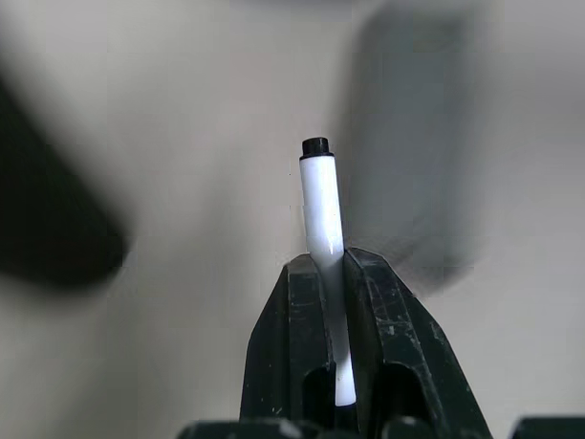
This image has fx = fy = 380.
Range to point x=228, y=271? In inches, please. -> 7.2in
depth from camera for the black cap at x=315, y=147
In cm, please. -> 9.7cm
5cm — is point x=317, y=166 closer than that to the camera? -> no
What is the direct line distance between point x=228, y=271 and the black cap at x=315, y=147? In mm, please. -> 103mm
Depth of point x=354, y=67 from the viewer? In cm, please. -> 22.5cm
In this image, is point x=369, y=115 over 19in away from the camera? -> no
